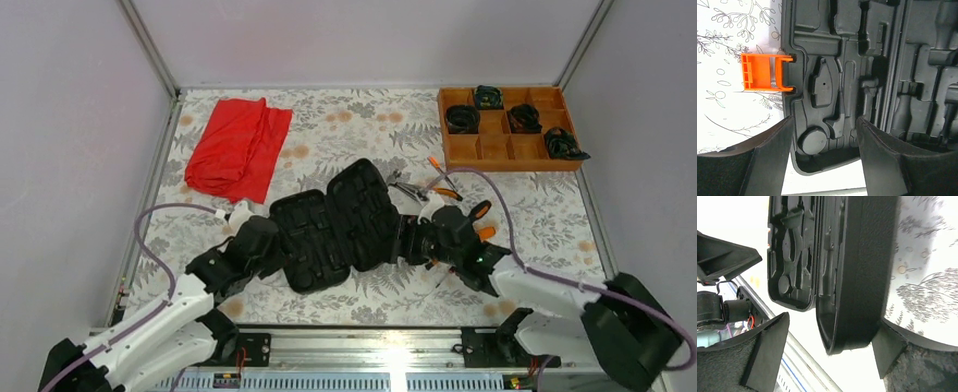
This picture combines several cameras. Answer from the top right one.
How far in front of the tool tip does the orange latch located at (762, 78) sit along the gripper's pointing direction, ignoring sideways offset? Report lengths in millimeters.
Approximately 39mm.
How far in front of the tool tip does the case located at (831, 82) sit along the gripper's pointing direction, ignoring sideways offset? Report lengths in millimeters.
Approximately 59mm.
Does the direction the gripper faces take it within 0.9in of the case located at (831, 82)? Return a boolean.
true
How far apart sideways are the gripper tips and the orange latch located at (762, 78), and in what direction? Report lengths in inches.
Best guess: 2.5in to the left.
